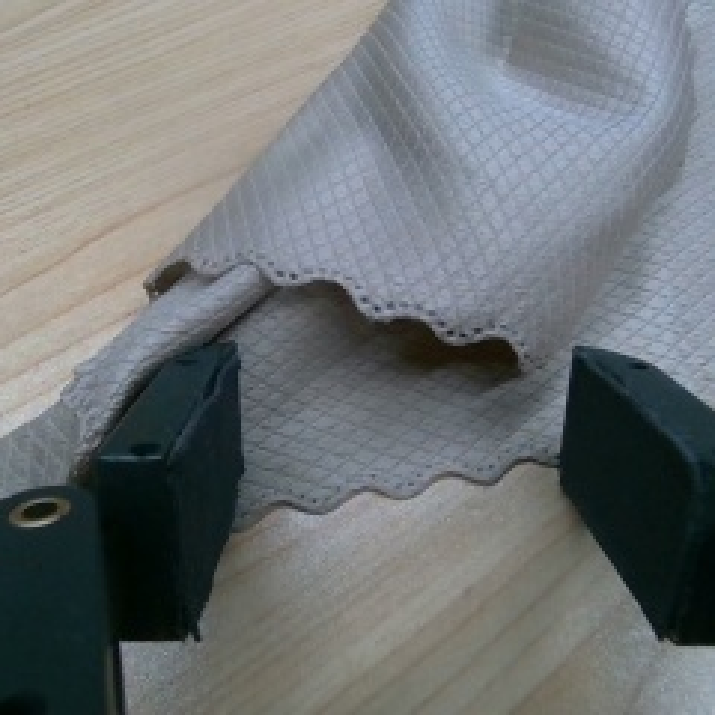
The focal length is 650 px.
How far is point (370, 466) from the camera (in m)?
0.11
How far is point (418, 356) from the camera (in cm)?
10.2
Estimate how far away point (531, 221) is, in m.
0.09
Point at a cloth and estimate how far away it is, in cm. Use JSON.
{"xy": [546, 183], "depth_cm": 9.7}
